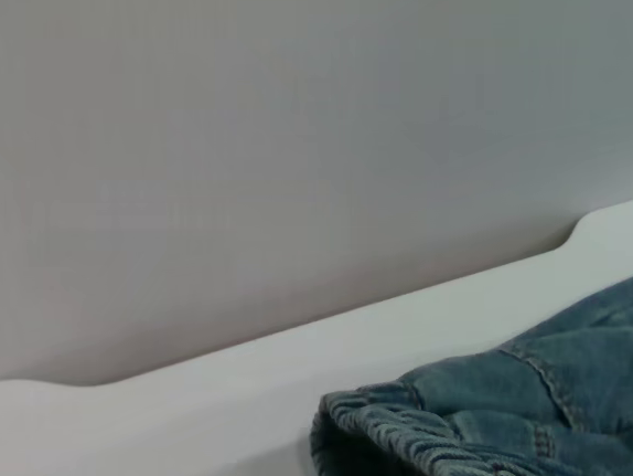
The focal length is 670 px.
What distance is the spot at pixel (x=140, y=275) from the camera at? 34.9 cm.
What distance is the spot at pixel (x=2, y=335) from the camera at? 33.3 cm.
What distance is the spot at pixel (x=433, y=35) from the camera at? 34.1 cm.
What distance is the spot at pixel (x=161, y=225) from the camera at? 33.6 cm.
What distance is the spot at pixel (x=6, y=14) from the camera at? 25.1 cm.
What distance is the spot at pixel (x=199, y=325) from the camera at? 38.8 cm.
